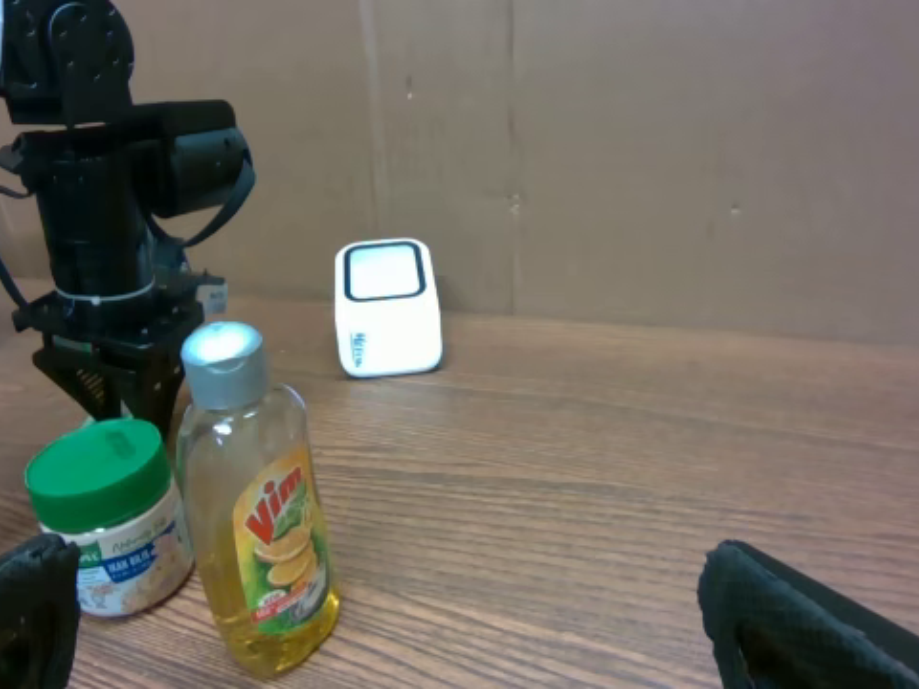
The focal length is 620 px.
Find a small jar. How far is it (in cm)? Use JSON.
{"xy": [98, 479], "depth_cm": 29.7}
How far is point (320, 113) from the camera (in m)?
0.64
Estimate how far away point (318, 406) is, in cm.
50.7
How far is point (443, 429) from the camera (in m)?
0.46
